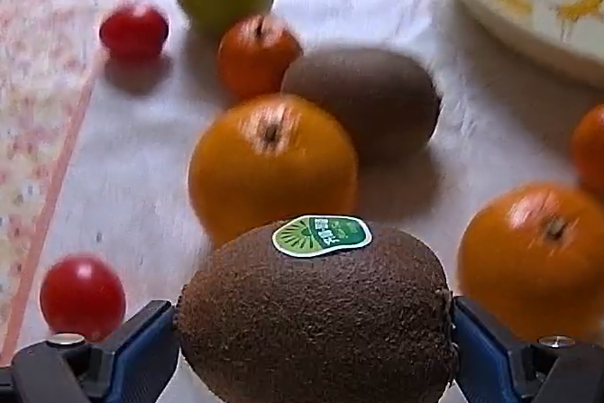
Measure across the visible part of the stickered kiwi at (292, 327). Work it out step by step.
Actual size ≈ 5.5 cm
Edge pixels: (177, 327), (452, 327)
Apparent size = 452 - 177 = 275 px
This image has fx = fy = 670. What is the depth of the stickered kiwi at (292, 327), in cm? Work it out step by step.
Distance = focal length · actual size / apparent size = 670 · 5.5 / 275 = 13.4 cm
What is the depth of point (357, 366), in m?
0.121
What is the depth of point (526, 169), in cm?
27.8
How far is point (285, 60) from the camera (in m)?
0.290
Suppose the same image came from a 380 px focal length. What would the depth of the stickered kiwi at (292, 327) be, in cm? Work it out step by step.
Distance = focal length · actual size / apparent size = 380 · 5.5 / 275 = 7.6 cm
